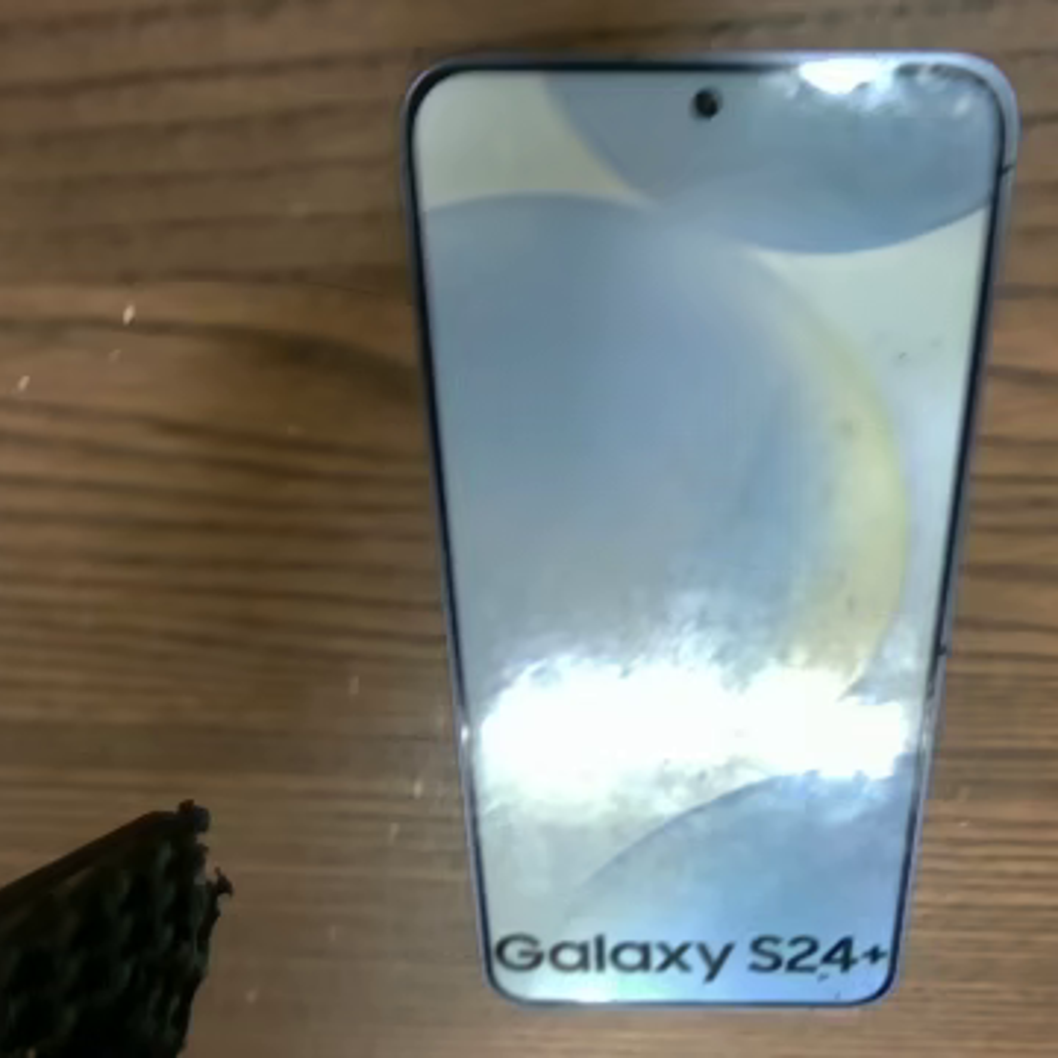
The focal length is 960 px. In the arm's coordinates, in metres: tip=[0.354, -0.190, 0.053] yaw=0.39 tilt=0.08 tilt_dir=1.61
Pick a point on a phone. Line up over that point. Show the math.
Phone: at (706, 224)
Spot straight below the gripper: (651, 626)
Error right in the picture ≈ 0.006 m
Error up in the picture ≈ 0.058 m
Picture right, in the arm's axes = (cos(yaw), sin(yaw)) = (cos(0.39), sin(0.39)) = (0.925, 0.380)
Picture up, in the arm's axes = (-sin(yaw), cos(yaw)) = (-0.380, 0.925)
Move = error right × picture right + error up × picture up = 0.006 × (0.925, 0.380) + 0.058 × (-0.380, 0.925) = (-0.016, 0.056) m
New position = tip + move = (0.354, -0.190) + (-0.016, 0.056) = (0.338, -0.134) m
Length of the move = √((-0.016)² + 0.056²) = 0.058 m
Lined up before the move (within 0.02 m)? 0.058 ≥ 0.02, so no
